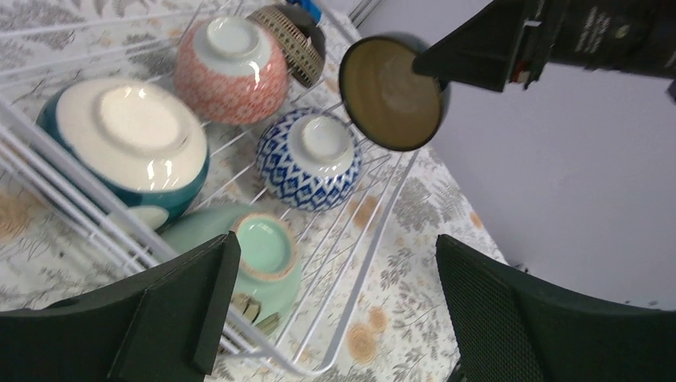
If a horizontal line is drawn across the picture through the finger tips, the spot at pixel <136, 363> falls below it.
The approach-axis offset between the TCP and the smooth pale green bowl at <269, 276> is 1.0 inches.
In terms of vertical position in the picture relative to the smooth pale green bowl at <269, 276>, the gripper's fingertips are further up.
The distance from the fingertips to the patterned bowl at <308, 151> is 7.2 inches.
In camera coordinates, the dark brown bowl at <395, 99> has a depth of 14.1 inches.
